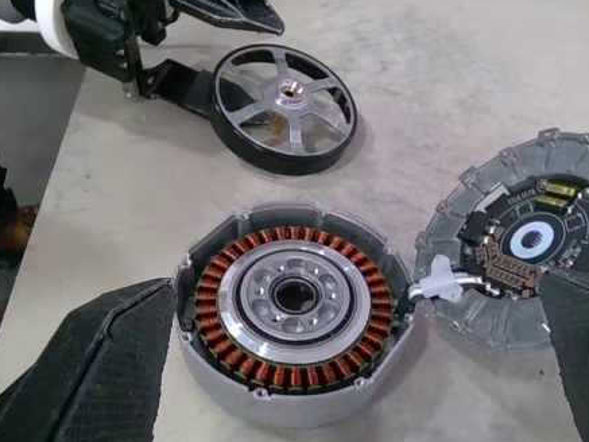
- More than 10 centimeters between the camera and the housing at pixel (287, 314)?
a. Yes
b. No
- a
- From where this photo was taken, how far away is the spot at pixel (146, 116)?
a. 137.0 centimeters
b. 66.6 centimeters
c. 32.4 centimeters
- c
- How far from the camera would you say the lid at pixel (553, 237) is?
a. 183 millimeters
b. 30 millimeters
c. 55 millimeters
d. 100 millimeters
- a
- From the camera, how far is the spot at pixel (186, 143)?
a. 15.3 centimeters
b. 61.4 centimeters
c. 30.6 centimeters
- c
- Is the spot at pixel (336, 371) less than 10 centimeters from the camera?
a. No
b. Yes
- a
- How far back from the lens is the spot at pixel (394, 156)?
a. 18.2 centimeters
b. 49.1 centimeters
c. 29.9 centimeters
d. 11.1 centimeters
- c
